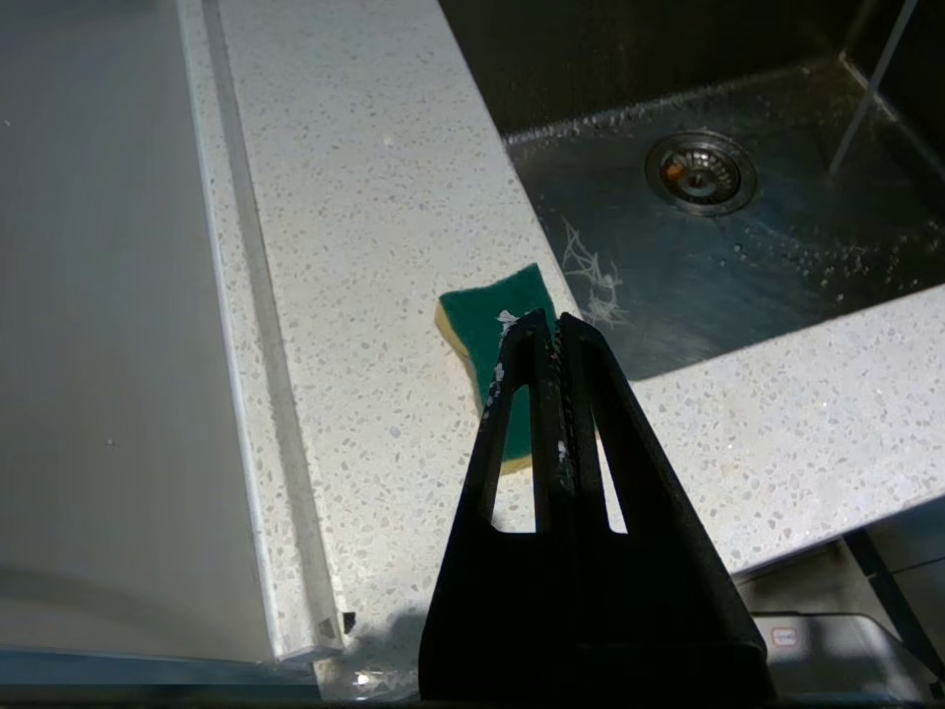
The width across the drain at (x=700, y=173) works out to 111 millimeters.
